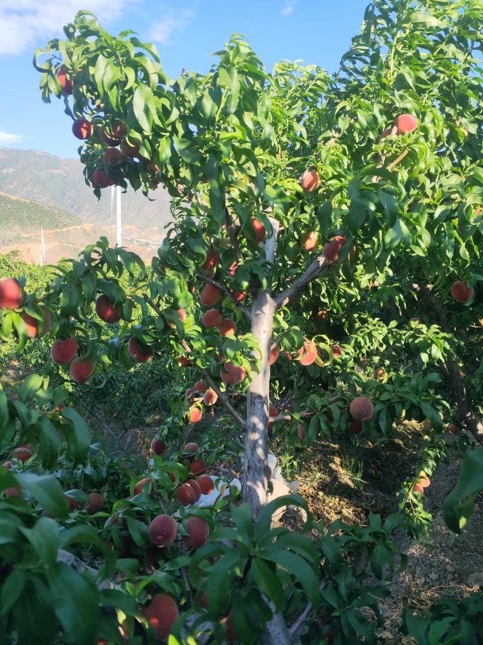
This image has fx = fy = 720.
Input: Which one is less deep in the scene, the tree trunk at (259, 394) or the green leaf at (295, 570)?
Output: green leaf
